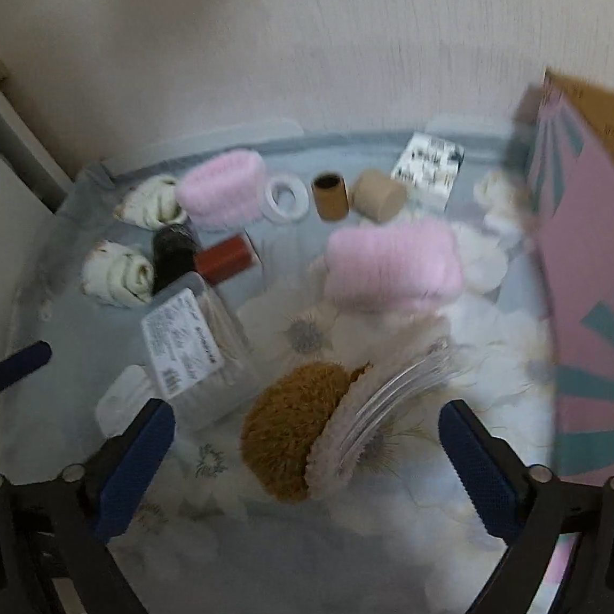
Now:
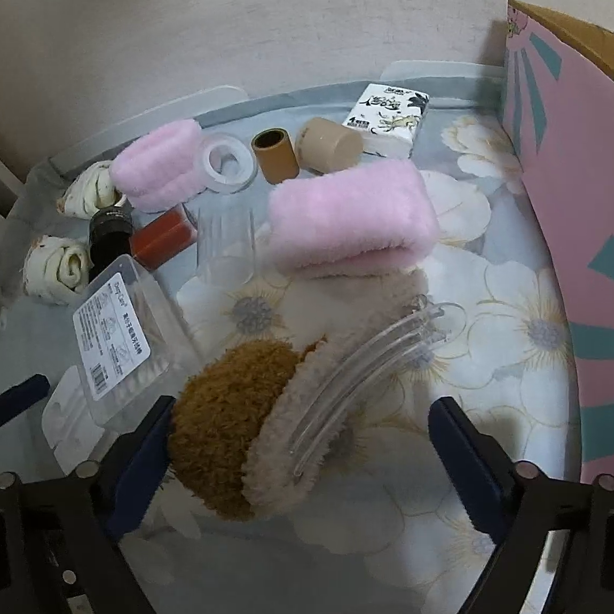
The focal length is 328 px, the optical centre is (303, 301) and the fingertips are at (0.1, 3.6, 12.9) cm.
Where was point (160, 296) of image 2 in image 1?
[224, 312]
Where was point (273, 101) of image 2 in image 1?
[326, 139]
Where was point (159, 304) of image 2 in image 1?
[225, 320]
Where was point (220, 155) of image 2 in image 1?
[277, 186]
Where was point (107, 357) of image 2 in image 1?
[179, 363]
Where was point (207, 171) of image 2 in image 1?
[269, 203]
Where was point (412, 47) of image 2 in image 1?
[455, 103]
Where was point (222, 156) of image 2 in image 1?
[279, 187]
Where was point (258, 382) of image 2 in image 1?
[322, 395]
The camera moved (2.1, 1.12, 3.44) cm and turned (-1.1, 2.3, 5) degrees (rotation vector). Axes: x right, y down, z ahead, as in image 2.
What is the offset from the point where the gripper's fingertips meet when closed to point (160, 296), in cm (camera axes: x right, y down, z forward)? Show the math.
In image 1: (224, 312)
Lens distortion: too large to triangulate
Depth by eye ≈ 16.8 cm
Right of the camera ≈ -7.8 cm
Down from the camera ≈ -0.3 cm
From the fingertips = (right, down, depth) - fingertips = (-7.8, -0.3, 16.8) - (0.1, 3.6, 12.9) = (-7.9, -3.9, 3.9) cm
Would the fingertips close on that exact spot? no
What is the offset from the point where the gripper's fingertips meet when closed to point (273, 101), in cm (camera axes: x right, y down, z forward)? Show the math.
In image 1: (326, 139)
Lens distortion: too large to triangulate
Depth by eye ≈ 22.6 cm
Right of the camera ≈ -2.4 cm
Down from the camera ≈ -15.9 cm
From the fingertips = (right, down, depth) - fingertips = (-2.4, -15.9, 22.6) - (0.1, 3.6, 12.9) = (-2.5, -19.5, 9.7) cm
Would the fingertips close on that exact spot? no
